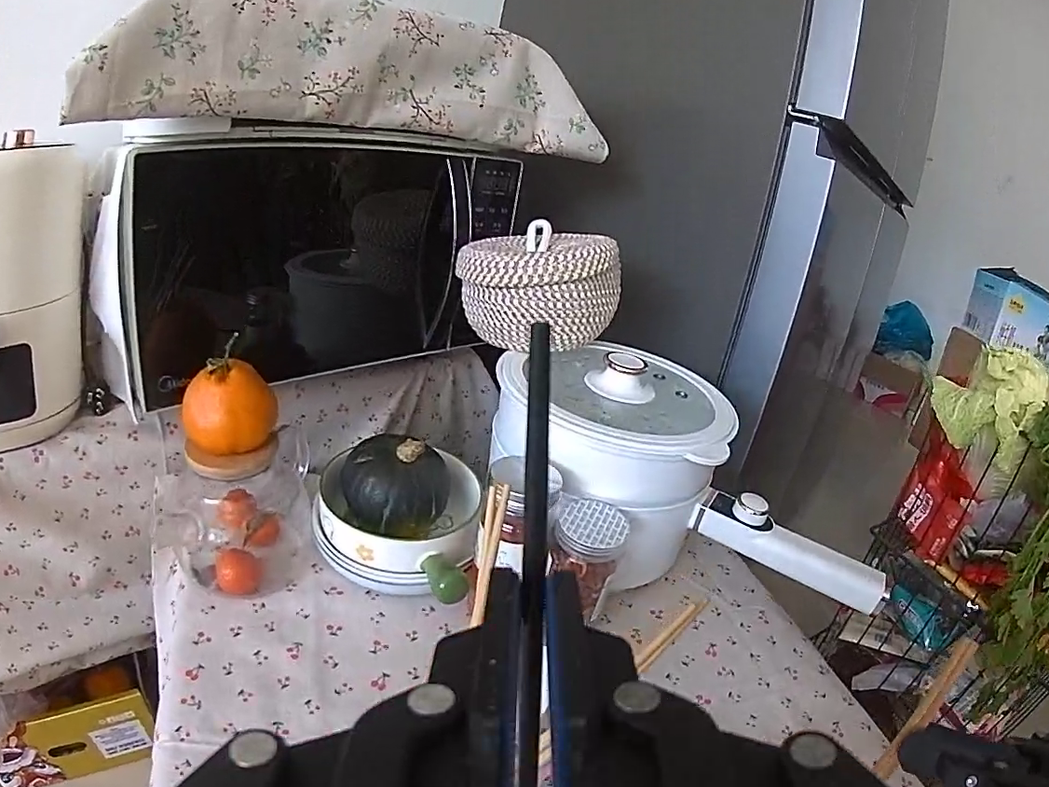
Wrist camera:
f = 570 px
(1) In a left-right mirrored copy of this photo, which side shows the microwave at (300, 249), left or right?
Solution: Right
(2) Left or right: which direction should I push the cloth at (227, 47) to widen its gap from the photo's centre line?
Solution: Left
